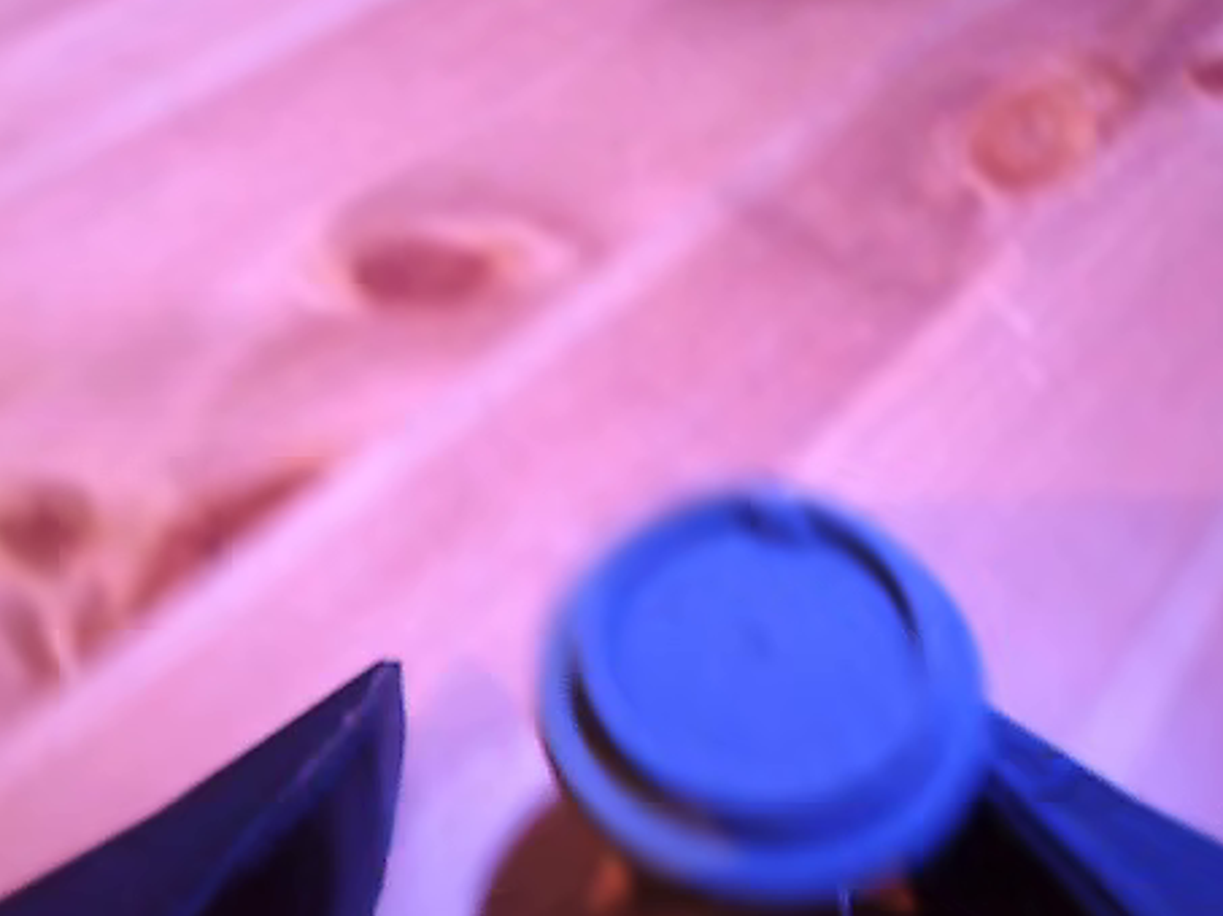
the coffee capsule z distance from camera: 0.09 m
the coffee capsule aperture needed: 0.03 m
